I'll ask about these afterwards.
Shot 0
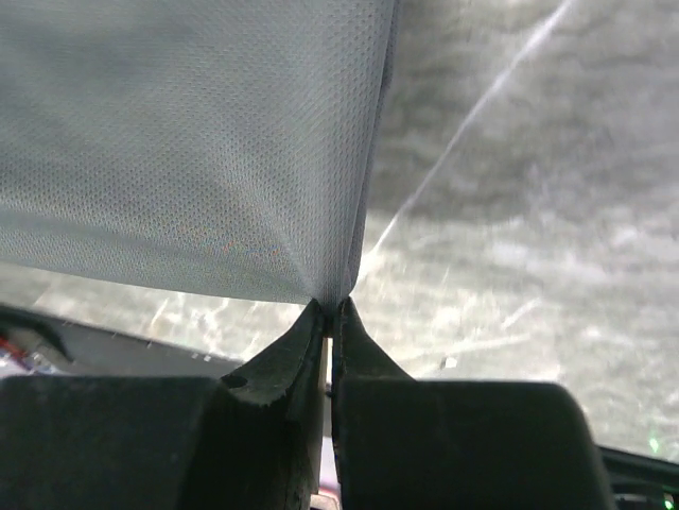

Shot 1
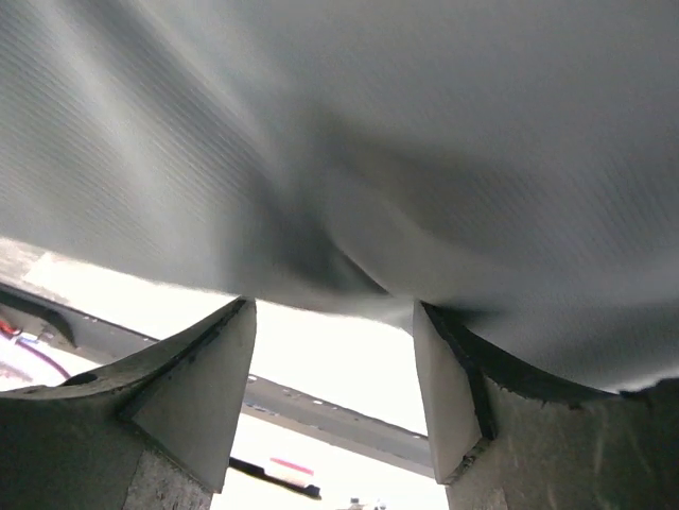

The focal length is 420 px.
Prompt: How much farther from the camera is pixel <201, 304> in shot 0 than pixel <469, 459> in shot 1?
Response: 0.19 m

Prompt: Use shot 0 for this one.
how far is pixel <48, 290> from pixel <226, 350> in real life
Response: 0.14 m

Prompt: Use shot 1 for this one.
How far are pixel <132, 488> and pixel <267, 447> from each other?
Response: 0.53 m

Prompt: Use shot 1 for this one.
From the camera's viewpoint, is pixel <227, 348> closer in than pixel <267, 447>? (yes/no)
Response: yes

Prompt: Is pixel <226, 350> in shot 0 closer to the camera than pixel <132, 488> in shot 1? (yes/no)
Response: no

